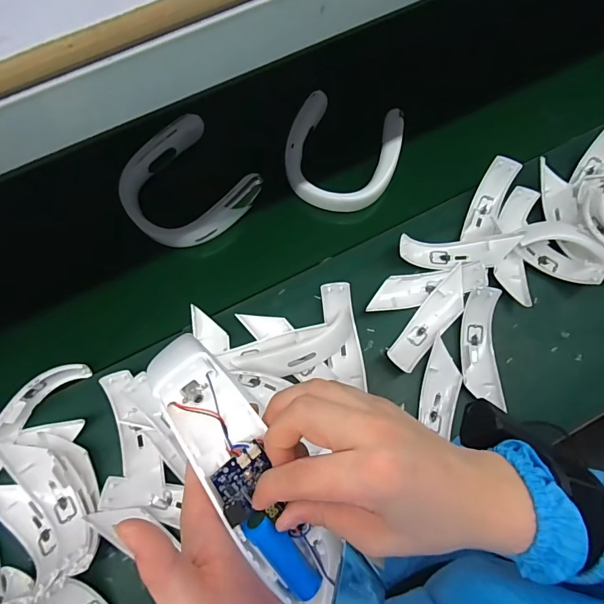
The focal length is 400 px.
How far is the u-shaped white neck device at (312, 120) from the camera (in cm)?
68.1
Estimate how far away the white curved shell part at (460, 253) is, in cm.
61.7
